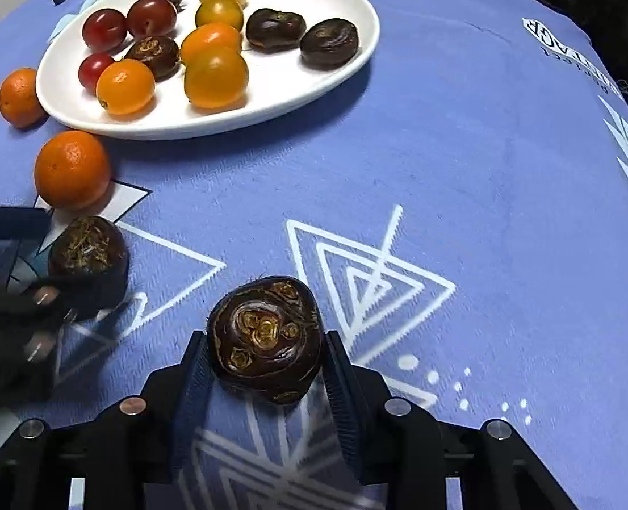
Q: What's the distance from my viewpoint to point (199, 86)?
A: 0.166 metres
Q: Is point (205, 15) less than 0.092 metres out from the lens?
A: No
